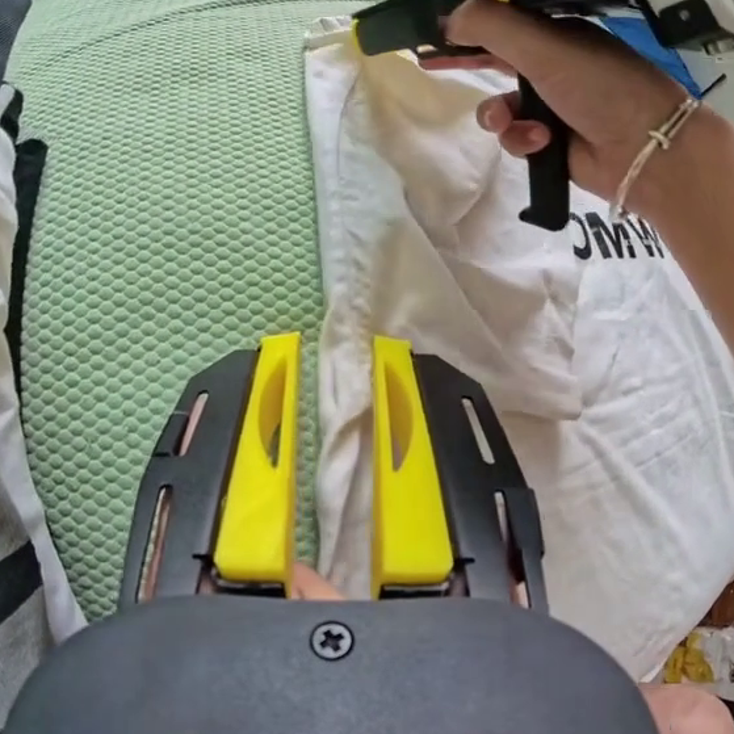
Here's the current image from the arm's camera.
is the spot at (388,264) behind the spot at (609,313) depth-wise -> nope
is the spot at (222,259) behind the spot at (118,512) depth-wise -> yep
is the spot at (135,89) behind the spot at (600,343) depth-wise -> nope
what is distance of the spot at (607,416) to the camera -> 22.1 centimetres
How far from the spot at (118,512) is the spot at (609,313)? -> 32.3 centimetres
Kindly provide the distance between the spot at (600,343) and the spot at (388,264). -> 16.4 centimetres
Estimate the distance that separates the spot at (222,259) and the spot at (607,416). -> 25.4 centimetres
